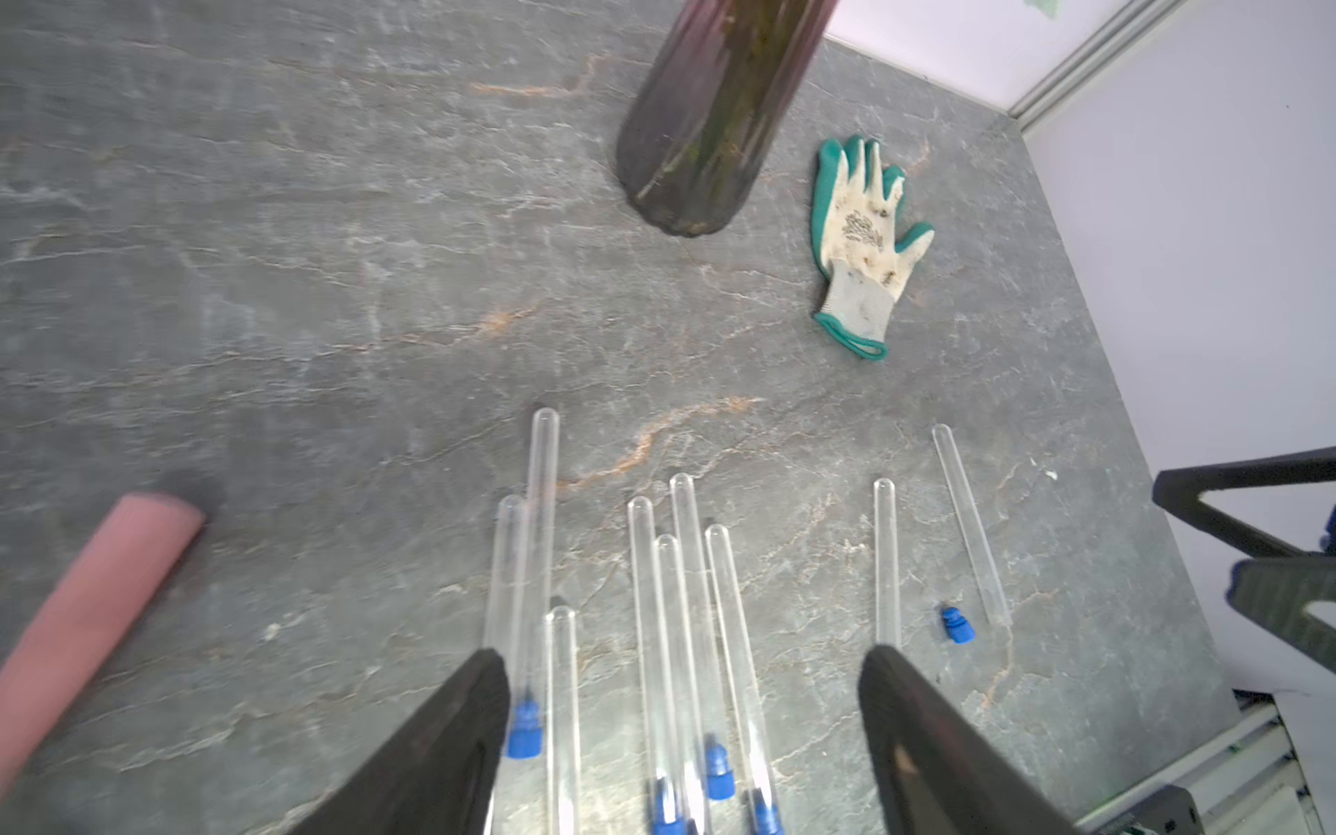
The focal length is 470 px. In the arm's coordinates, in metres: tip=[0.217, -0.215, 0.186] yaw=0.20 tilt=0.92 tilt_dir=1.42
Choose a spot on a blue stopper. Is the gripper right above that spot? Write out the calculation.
Blue stopper: pixel (526, 728)
Spot straight below the gripper: (537, 635)
Error right in the picture ≈ -0.002 m
Error up in the picture ≈ -0.037 m
Picture right, in the arm's axes = (cos(yaw), sin(yaw)) = (cos(0.20), sin(0.20)) = (0.980, 0.199)
Picture up, in the arm's axes = (-sin(yaw), cos(yaw)) = (-0.199, 0.980)
Move = error right × picture right + error up × picture up = -0.002 × (0.980, 0.199) + (-0.037) × (-0.199, 0.980) = (0.005, -0.037) m
Target = tip + move = (0.217, -0.215) + (0.005, -0.037) = (0.222, -0.252) m
Distance to move = √(0.005² + (-0.037)²) = 0.037 m
Lined up (within 0.02 m)? 0.037 ≥ 0.02, so no
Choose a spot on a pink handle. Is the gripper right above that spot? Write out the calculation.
Pink handle: pixel (136, 526)
Spot straight below the gripper: (537, 635)
Error right in the picture ≈ -0.157 m
Error up in the picture ≈ 0.040 m
Picture right, in the arm's axes = (cos(yaw), sin(yaw)) = (cos(0.20), sin(0.20)) = (0.980, 0.199)
Picture up, in the arm's axes = (-sin(yaw), cos(yaw)) = (-0.199, 0.980)
Move = error right × picture right + error up × picture up = -0.157 × (0.980, 0.199) + 0.040 × (-0.199, 0.980) = (-0.162, 0.008) m
Target = tip + move = (0.217, -0.215) + (-0.162, 0.008) = (0.055, -0.207) m
Distance to move = √((-0.162)² + 0.008²) = 0.162 m
Lined up (within 0.02 m)? 0.162 ≥ 0.02, so no
